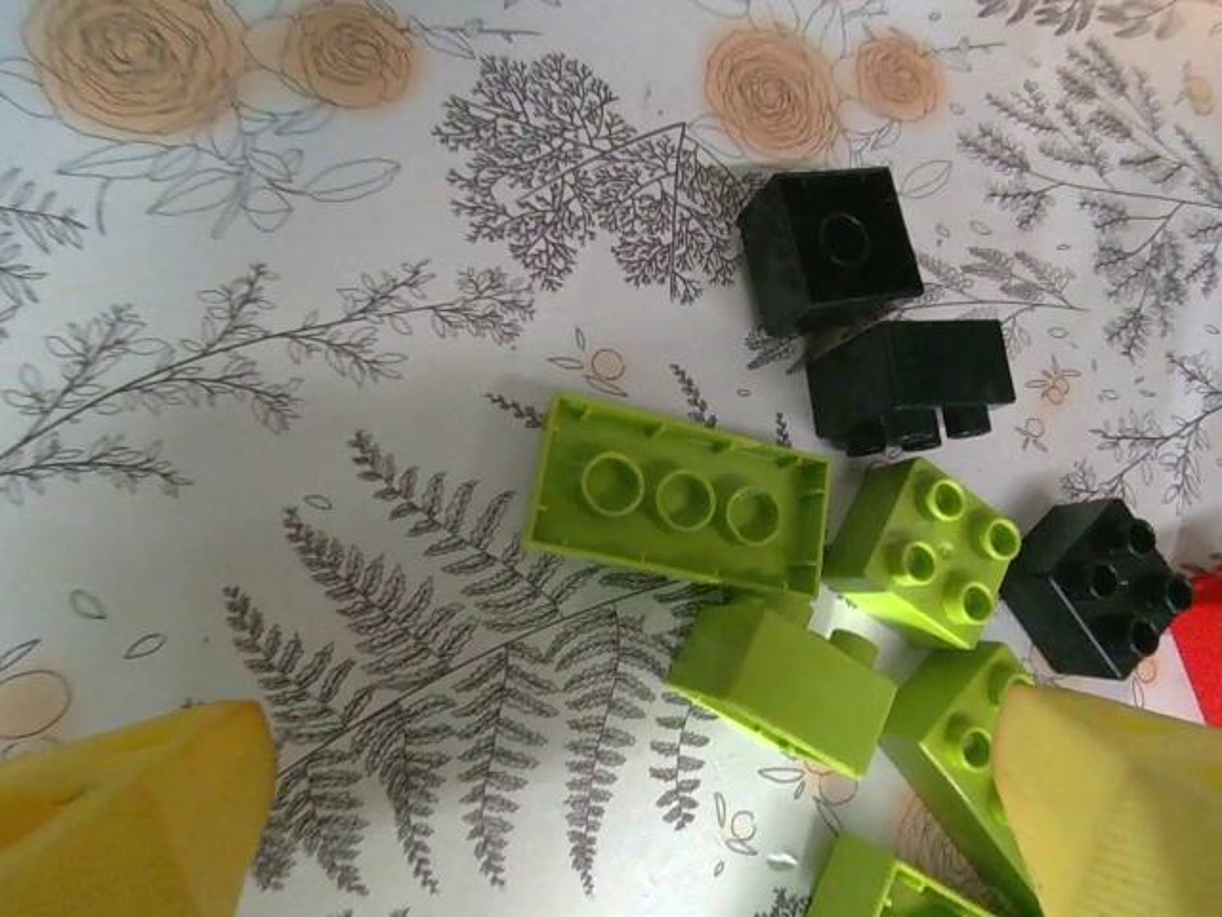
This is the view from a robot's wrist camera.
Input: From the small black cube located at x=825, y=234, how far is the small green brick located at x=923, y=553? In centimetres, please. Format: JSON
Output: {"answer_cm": 7}
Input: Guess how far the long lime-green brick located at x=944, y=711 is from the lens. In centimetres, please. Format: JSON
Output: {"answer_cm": 16}
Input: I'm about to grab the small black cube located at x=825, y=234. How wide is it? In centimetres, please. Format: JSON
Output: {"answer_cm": 4}
